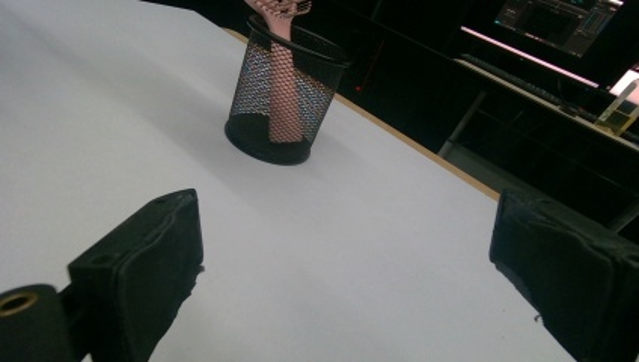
A string stretched from the surface at (x=461, y=71) to the surface at (x=608, y=178) would measure 870 mm.
A straight line from the surface at (x=617, y=104) to the surface at (x=190, y=83) would be 1361 mm long.
The camera depth at the surface at (x=265, y=119) is 263 mm.
Judging by eye, the surface at (x=190, y=83) is 350 mm from the camera.
The distance from the camera to the surface at (x=461, y=71) is 1058 mm.
The camera depth at the surface at (x=183, y=243) is 75 mm.
